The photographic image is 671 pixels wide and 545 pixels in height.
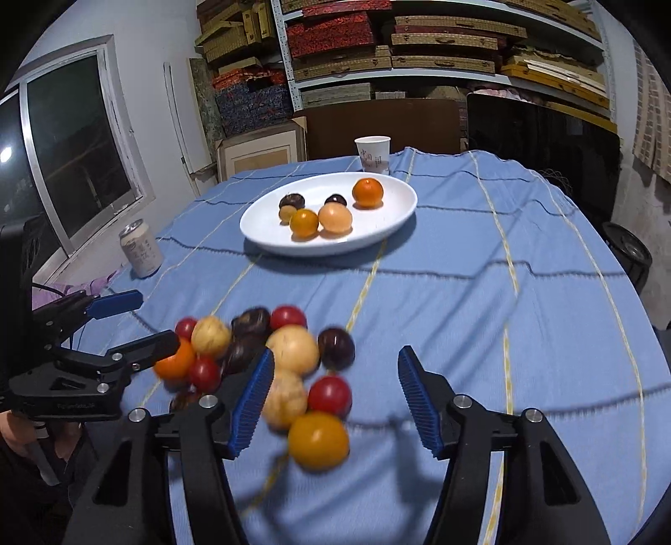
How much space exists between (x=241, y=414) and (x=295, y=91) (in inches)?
62.05

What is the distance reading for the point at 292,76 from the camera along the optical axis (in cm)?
107.0

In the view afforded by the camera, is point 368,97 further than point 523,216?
Yes

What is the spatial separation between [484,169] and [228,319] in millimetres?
574

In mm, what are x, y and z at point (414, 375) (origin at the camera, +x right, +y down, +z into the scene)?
(30, 35, 95)

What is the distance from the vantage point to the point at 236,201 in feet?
1.729

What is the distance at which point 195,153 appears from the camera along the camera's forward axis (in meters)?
1.317

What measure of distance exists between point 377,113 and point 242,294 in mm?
1252

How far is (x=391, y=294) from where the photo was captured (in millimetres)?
247

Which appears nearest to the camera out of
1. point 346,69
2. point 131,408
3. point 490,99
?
point 131,408

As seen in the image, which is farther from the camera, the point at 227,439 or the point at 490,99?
the point at 490,99

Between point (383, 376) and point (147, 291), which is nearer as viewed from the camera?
point (383, 376)

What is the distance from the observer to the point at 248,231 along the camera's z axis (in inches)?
12.99

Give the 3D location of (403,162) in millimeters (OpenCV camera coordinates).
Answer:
(155, -288, 541)

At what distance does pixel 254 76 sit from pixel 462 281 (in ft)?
6.107

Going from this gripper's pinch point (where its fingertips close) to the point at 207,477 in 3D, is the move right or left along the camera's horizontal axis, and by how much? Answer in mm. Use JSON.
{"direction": "left", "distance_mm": 32}

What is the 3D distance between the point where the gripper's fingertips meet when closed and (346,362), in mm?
65

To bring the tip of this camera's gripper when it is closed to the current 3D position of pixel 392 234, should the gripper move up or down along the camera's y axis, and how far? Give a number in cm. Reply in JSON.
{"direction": "up", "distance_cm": 10.4}

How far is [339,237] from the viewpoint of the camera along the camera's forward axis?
32.8 cm

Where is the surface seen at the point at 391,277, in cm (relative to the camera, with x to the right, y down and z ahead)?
(5.6, -0.9, 26.6)

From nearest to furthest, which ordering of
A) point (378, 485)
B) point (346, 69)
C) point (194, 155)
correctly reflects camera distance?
point (378, 485), point (346, 69), point (194, 155)

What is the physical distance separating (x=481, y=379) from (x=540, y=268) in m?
0.166

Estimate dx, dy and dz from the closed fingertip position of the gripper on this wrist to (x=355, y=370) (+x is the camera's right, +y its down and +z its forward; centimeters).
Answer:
(1.3, 2.9, 6.3)

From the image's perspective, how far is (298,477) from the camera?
0.431 feet

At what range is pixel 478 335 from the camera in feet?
0.608

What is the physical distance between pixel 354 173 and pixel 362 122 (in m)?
0.970

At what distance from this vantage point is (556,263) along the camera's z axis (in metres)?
0.226
